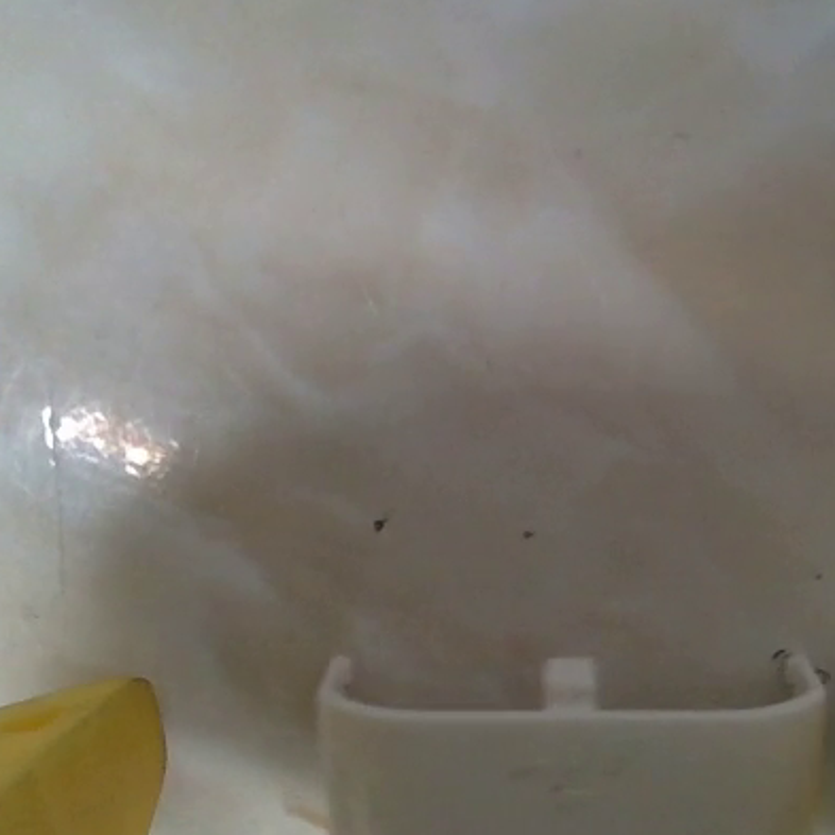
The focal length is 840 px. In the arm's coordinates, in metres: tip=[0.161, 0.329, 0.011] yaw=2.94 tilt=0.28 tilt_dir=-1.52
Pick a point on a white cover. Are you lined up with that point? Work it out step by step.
White cover: at (570, 789)
Spot straight below the gripper: (505, 719)
Gap right in the picture ~ 0.007 m
Gap up in the picture ~ -0.003 m
Picture right, in the arm's axes = (cos(yaw), sin(yaw)) = (cos(2.94), sin(2.94)) = (-0.980, 0.200)
Picture up, in the arm's axes = (-sin(yaw), cos(yaw)) = (-0.200, -0.980)
Move = gap right * picture right + gap up * picture up = 0.007 * (-0.980, 0.200) + (-0.003) * (-0.200, -0.980) = (-0.006, 0.004) m
Target = tip + move = (0.161, 0.329) + (-0.006, 0.004) = (0.155, 0.333) m
Length of the move = sqrt((-0.006)**2 + 0.004**2) = 0.007 m
Lined up (within 0.02 m)? 0.007 < 0.02, so yes
